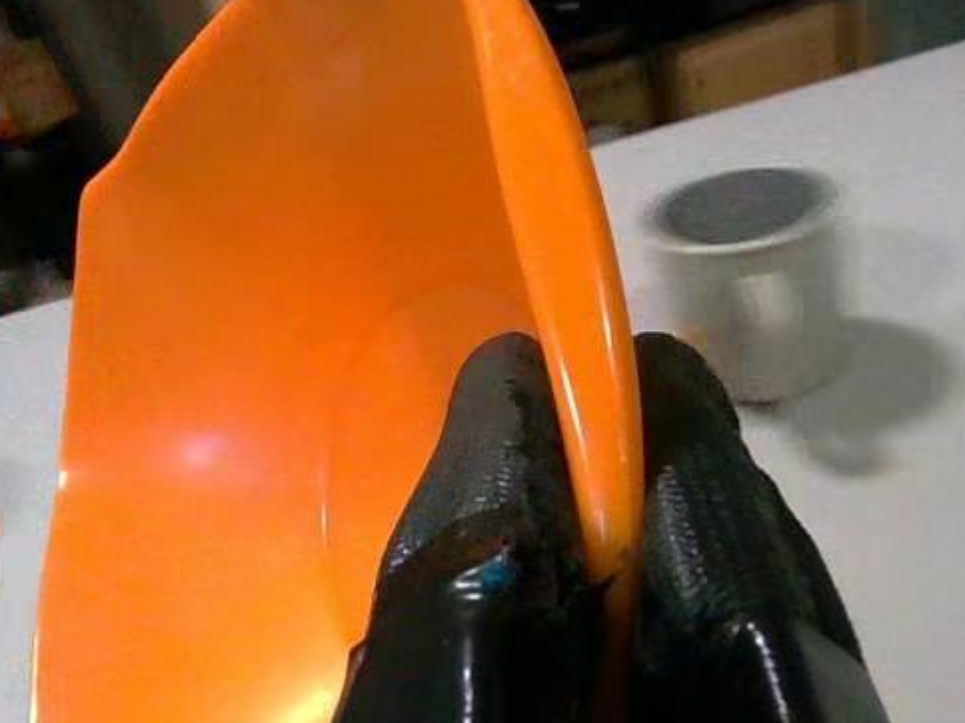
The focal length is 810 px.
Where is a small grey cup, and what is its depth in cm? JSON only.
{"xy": [746, 282], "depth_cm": 31.9}
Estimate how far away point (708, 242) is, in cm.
35.9
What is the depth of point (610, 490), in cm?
6.4
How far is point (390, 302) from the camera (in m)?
0.181
